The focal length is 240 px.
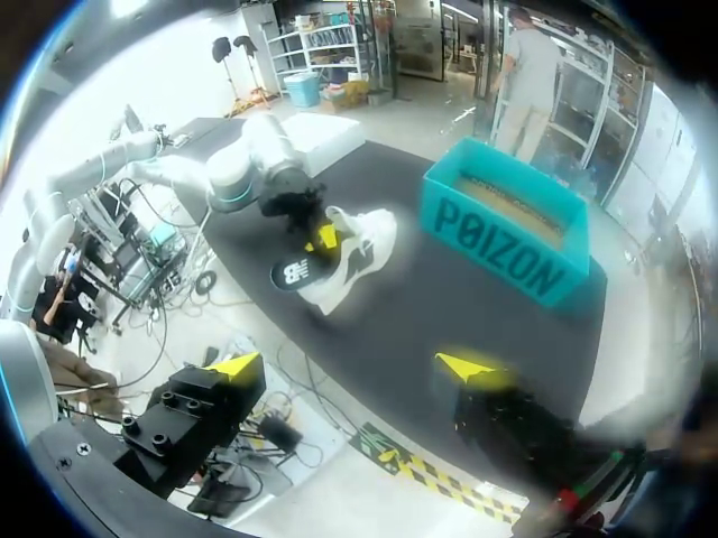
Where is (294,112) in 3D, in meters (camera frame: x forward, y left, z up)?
(3.172, 0.926, 2.611)

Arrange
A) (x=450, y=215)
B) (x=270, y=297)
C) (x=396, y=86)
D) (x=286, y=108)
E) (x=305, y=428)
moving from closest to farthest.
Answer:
(x=450, y=215)
(x=270, y=297)
(x=305, y=428)
(x=396, y=86)
(x=286, y=108)

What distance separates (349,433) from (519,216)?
112.9cm

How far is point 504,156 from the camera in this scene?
0.492 meters

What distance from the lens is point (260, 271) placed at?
56.2cm

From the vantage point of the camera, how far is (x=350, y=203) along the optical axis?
0.648 meters

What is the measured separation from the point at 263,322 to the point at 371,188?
101.6cm

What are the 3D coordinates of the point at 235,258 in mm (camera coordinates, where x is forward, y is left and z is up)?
(598, 319, 37)

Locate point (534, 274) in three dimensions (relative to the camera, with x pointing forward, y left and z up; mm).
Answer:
(384, -381, -4)

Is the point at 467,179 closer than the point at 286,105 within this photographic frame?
Yes

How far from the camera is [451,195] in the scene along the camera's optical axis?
0.425 metres

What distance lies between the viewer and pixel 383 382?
1.306 ft

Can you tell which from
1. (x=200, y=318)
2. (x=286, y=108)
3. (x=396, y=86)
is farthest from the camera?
(x=286, y=108)

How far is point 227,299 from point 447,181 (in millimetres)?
1449

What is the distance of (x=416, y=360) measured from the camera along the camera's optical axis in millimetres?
412

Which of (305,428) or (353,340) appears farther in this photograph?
(305,428)

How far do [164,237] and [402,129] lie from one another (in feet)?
9.270

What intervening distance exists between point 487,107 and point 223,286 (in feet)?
10.489

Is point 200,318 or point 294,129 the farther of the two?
point 200,318

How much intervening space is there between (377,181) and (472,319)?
1.604 feet

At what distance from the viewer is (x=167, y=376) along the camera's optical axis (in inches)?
45.71

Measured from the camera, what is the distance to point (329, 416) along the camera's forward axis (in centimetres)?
98.5

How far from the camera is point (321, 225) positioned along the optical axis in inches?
16.57
